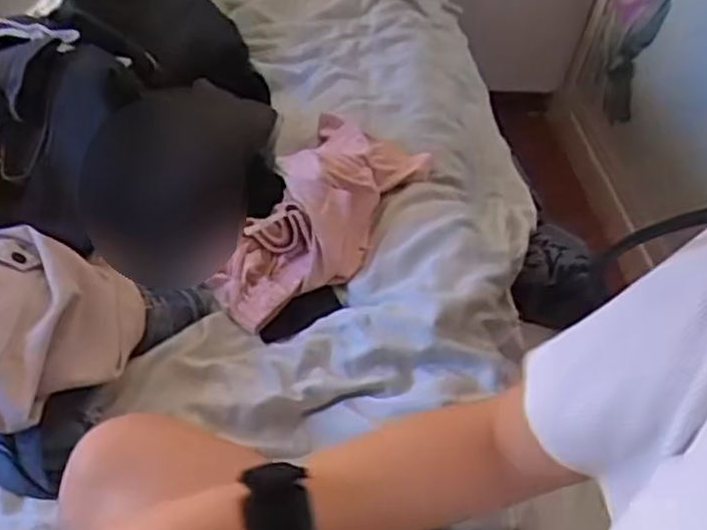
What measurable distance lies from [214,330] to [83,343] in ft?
0.452

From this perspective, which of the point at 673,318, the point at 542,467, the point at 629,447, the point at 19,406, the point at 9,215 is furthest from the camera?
the point at 9,215

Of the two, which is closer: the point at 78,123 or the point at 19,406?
the point at 19,406

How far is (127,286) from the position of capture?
2.367 feet

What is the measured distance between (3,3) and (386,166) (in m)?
0.654

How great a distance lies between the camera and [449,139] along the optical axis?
1010 millimetres

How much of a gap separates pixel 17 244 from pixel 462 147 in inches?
23.44

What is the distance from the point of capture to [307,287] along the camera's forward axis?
78.5cm

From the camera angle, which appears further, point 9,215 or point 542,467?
point 9,215

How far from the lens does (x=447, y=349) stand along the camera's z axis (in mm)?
701

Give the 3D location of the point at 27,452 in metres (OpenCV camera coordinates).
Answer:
(-0.280, 0.161, 0.592)

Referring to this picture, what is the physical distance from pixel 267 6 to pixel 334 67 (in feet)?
0.836

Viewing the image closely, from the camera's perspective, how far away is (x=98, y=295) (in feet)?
2.251

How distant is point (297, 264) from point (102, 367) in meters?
0.247

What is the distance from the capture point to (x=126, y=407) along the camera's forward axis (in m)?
0.658

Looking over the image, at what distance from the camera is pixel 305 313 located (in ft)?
2.549

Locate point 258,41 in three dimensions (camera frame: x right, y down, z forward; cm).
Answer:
(-15.8, -36.9, 120.8)

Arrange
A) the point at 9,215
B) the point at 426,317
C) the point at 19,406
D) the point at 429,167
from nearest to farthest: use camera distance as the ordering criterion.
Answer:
the point at 19,406
the point at 426,317
the point at 9,215
the point at 429,167

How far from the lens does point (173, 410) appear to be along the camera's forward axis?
2.162 feet

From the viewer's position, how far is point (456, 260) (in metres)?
0.801

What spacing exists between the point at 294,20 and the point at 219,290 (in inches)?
26.35

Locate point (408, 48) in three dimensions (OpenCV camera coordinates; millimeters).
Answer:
(86, -347, 1194)

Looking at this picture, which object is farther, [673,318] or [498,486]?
[498,486]
